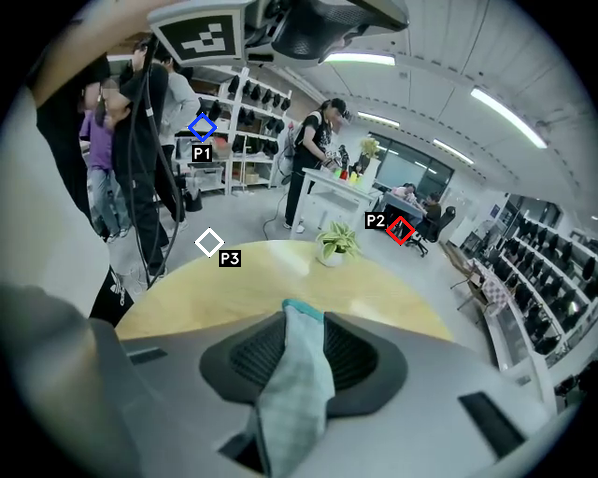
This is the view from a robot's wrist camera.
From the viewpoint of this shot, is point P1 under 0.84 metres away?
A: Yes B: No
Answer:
B
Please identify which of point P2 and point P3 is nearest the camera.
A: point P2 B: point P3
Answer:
B
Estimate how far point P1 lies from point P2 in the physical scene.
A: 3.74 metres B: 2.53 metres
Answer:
A
